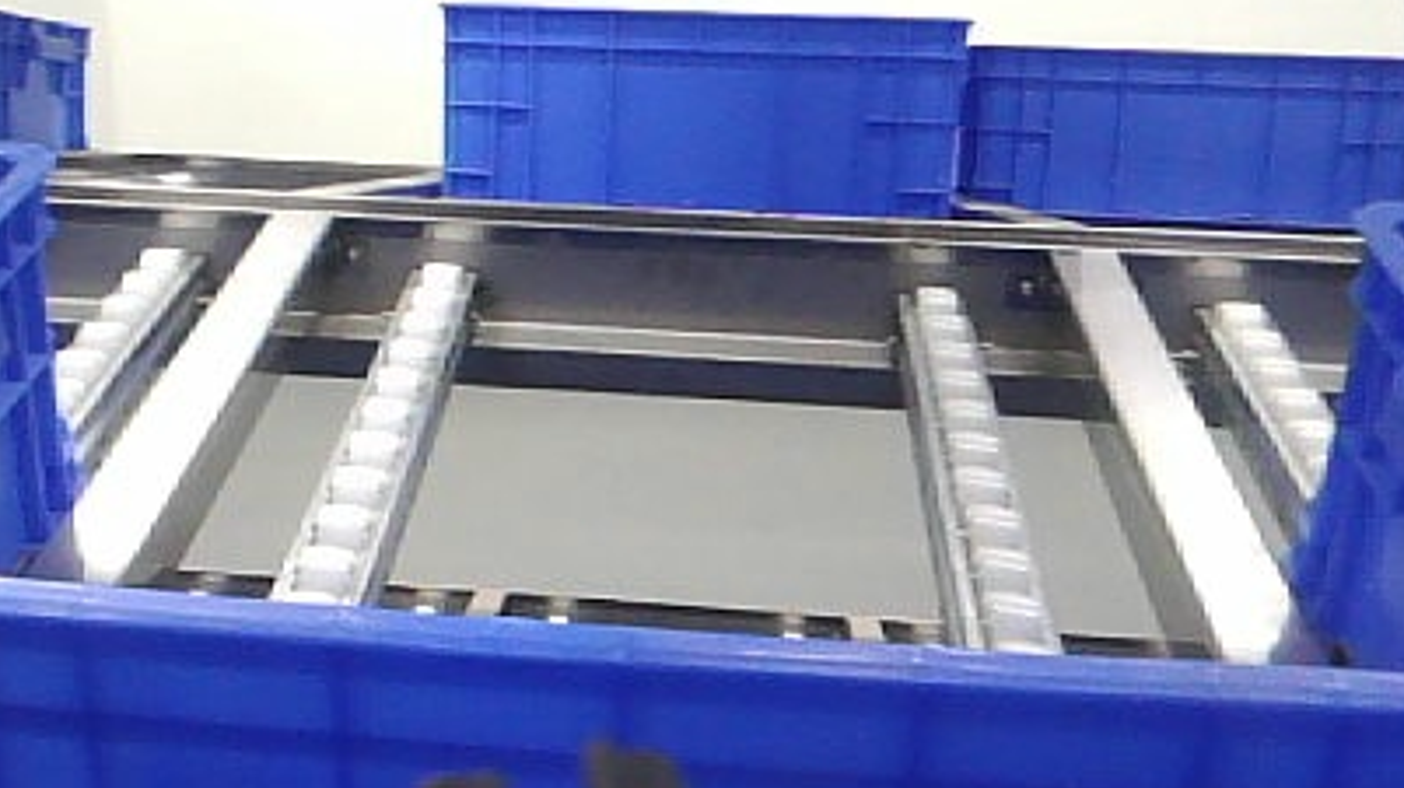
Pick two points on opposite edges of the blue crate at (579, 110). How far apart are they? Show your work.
Real size ≈ 38.6 cm
Opposite edges: (447, 104), (958, 119)
Size in pixels = sqrt((958 - 447)^2 + (119 - 104)^2) = 511 px
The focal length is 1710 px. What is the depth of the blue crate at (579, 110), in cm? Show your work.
Depth = focal length * real size / size in pixels = 1710 * 38.6 / 511 = 129.2 cm
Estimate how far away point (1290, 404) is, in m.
0.851
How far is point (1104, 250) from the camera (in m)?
0.975
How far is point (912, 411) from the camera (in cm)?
88.0
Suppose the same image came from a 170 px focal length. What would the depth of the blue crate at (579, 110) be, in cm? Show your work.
Depth = focal length * real size / size in pixels = 170 * 38.6 / 511 = 12.8 cm
